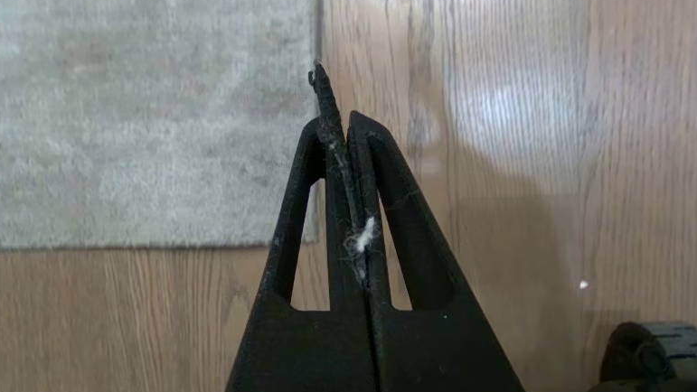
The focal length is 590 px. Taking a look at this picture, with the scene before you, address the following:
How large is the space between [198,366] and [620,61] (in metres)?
0.553

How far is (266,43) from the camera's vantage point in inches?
23.38

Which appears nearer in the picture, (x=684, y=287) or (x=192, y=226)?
(x=192, y=226)

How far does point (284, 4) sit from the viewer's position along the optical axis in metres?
0.592

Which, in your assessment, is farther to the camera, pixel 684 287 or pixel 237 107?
pixel 684 287

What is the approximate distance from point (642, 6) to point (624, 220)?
0.225 meters

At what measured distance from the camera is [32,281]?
0.619 m

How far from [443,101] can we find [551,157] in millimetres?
128

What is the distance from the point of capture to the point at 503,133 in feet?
2.077

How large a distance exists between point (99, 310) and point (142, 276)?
61 mm

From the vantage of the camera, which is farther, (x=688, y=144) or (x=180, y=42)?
(x=688, y=144)

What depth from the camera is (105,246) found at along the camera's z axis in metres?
0.610

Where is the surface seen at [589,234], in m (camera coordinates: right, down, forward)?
(0.253, 0.040, 0.650)

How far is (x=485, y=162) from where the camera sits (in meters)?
0.635

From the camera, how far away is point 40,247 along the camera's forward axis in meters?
0.609

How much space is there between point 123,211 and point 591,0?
53.8 centimetres

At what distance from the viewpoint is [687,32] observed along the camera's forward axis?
0.634 meters

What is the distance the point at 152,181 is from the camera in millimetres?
601

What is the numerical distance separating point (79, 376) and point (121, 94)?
31.3cm

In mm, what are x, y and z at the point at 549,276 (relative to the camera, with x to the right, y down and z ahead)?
(211, 85, 652)

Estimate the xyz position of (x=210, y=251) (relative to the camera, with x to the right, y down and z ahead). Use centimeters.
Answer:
(-14.9, 6.0, 62.6)
